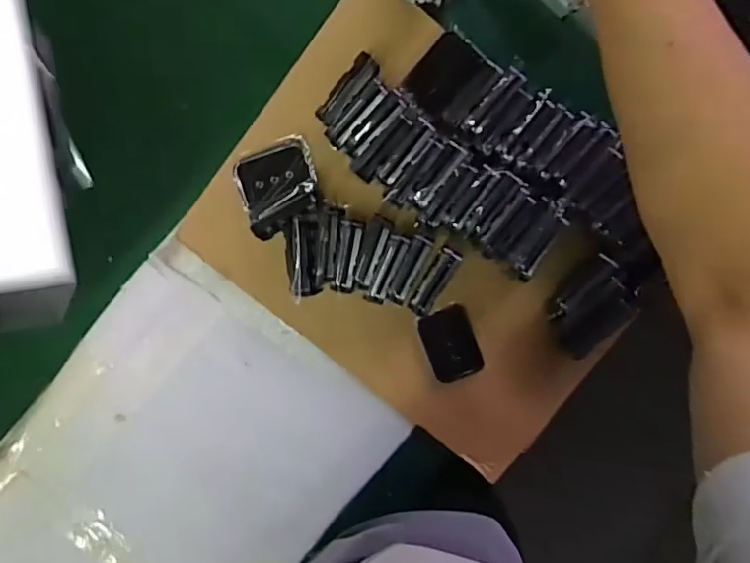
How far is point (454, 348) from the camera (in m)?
0.66
